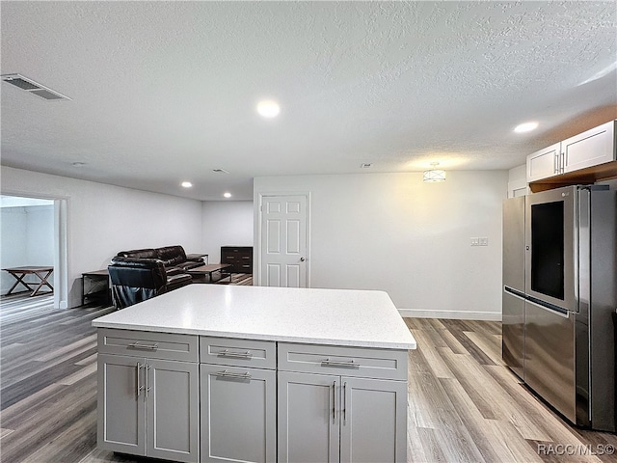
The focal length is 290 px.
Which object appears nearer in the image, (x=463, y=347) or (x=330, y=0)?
(x=330, y=0)

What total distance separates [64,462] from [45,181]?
4.79 meters

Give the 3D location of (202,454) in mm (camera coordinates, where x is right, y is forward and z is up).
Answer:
(-611, 1667, -1291)

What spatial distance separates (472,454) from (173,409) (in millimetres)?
1916

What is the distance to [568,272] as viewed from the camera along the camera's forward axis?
2.17 m

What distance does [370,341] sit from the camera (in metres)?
1.48

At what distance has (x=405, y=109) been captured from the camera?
225cm

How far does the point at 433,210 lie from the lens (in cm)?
481

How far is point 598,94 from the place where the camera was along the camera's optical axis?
77.8 inches

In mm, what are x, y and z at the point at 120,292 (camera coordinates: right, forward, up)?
(-3091, 4750, -1009)

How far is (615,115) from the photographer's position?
235 centimetres

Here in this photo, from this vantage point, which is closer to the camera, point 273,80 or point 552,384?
point 273,80

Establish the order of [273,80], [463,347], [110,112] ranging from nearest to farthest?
[273,80] → [110,112] → [463,347]

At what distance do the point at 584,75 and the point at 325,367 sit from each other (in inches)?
90.8

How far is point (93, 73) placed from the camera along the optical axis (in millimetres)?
1708

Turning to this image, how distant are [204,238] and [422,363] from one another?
8205mm

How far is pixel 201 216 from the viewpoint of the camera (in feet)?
32.0

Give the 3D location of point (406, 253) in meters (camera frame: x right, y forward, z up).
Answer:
(1.66, 4.88, -0.37)

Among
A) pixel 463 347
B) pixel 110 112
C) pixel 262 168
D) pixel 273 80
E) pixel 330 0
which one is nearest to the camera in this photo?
pixel 330 0

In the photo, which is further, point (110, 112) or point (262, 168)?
point (262, 168)

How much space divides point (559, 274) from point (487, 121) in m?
1.38

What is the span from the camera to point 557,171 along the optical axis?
2.48m

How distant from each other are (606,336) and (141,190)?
8.12 m
